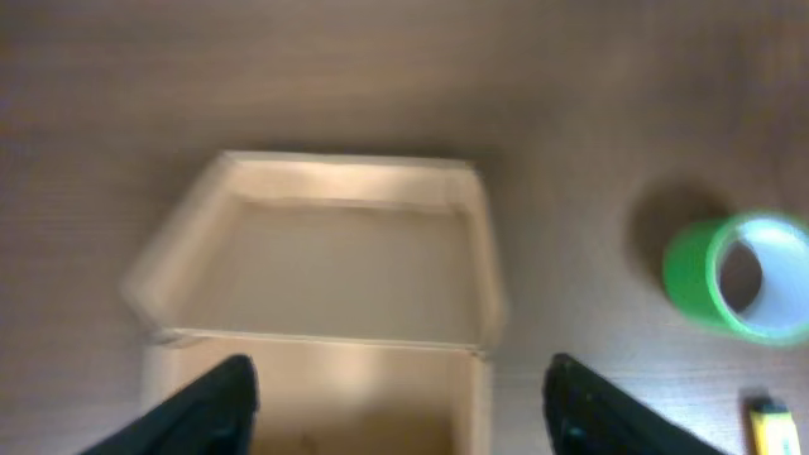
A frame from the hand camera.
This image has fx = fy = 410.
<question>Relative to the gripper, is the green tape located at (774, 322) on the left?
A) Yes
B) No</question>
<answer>B)</answer>
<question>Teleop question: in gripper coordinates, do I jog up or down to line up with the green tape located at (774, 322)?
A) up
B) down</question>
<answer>B)</answer>
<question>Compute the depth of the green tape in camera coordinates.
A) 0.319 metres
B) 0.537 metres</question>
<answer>A)</answer>
